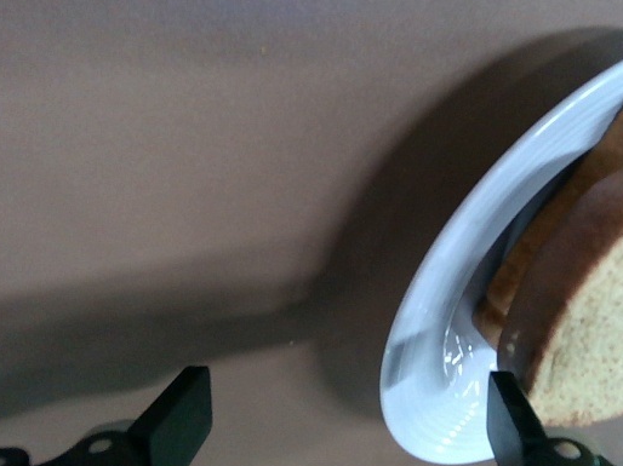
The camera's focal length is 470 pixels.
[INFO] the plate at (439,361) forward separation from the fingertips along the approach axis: 2.7 cm.
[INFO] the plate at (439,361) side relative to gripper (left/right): Right.
